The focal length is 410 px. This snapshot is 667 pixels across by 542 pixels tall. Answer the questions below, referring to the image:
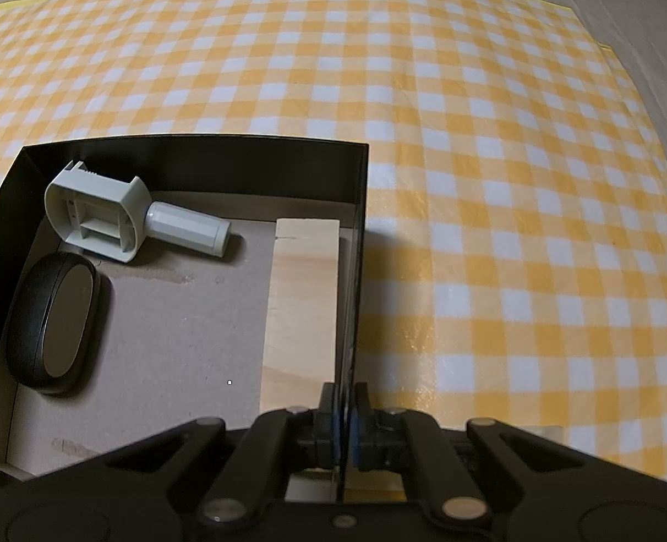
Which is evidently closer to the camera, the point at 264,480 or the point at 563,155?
the point at 264,480

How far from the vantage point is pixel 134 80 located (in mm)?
294

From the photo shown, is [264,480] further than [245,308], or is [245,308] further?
[245,308]

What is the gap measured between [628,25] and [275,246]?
0.601 meters

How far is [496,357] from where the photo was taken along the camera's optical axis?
7.78 inches

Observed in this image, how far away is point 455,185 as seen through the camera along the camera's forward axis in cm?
24.5

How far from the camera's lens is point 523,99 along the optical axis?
28.8 centimetres

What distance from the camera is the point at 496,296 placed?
213 mm

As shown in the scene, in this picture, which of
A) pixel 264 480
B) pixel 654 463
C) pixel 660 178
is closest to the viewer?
pixel 264 480

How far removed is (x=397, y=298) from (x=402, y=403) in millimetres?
55

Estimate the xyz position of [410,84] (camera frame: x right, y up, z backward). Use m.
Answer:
(0.057, 0.142, -0.284)

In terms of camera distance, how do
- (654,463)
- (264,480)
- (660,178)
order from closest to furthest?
1. (264,480)
2. (654,463)
3. (660,178)

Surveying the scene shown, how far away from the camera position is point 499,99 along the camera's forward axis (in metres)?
0.283

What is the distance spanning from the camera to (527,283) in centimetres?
21.7

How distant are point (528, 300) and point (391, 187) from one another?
0.105 m

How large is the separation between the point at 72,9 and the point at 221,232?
441 millimetres

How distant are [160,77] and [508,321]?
0.317 metres

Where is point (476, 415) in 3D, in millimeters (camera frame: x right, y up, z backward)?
(70, -71, -184)

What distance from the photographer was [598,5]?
0.408 metres

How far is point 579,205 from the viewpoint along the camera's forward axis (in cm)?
24.6

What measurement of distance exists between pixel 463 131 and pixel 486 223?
0.076m

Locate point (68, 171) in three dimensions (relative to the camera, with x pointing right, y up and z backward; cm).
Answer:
(-14.1, 5.4, -18.0)

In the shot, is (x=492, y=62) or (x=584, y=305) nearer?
(x=584, y=305)
